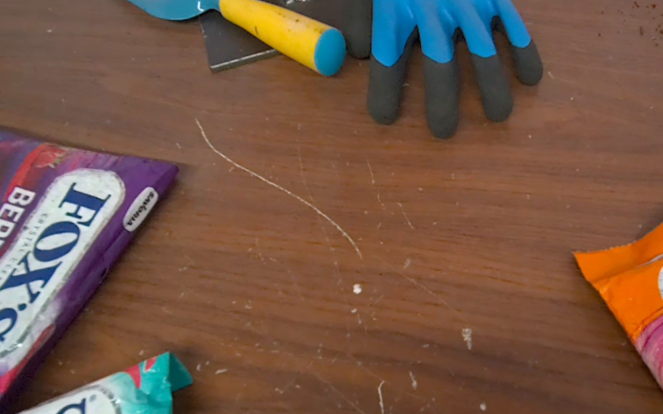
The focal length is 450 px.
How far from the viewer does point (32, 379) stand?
0.747ft

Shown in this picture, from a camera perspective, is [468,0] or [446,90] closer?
[446,90]

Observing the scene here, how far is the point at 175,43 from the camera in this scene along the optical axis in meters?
0.357

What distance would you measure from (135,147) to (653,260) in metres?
0.297

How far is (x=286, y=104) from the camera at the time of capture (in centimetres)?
30.4

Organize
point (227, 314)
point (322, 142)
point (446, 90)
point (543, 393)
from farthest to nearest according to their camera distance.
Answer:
point (322, 142)
point (446, 90)
point (227, 314)
point (543, 393)

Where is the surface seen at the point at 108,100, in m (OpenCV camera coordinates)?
(-0.142, -0.062, 0.331)

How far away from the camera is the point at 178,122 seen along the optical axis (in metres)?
0.310

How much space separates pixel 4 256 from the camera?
242 mm

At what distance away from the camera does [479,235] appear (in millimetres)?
227

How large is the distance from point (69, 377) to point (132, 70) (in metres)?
0.202

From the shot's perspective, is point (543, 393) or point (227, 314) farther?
point (227, 314)

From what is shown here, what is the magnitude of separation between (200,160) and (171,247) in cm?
5.7

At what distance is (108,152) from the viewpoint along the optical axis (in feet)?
1.001

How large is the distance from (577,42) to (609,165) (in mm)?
103

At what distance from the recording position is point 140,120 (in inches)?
12.46

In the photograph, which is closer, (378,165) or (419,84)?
(378,165)

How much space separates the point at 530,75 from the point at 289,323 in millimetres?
203

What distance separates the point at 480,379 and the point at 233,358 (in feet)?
0.379

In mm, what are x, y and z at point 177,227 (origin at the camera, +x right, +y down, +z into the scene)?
(-82, 13, 263)

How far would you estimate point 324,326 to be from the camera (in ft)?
0.702

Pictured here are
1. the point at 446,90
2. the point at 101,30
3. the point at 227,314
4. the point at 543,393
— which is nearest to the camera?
the point at 543,393

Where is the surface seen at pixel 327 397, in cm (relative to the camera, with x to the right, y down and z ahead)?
(-0.1, 8.0, 19.5)
